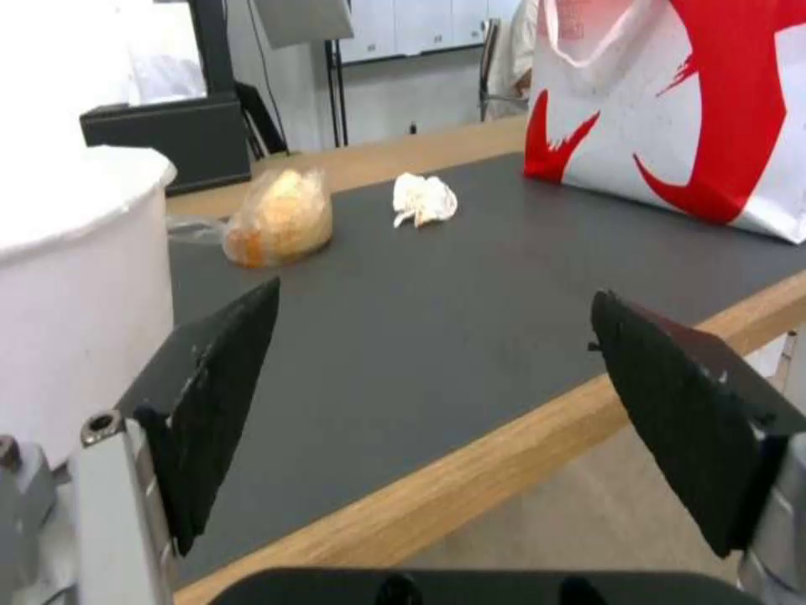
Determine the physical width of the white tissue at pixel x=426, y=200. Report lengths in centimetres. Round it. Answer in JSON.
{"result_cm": 5}
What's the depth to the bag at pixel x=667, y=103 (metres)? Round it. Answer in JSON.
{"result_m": 0.36}
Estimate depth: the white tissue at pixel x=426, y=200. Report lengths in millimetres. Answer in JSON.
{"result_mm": 423}
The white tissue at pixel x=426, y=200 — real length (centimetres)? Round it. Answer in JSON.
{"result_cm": 7}
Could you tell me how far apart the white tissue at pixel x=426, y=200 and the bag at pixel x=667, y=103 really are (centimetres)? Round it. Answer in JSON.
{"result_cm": 22}
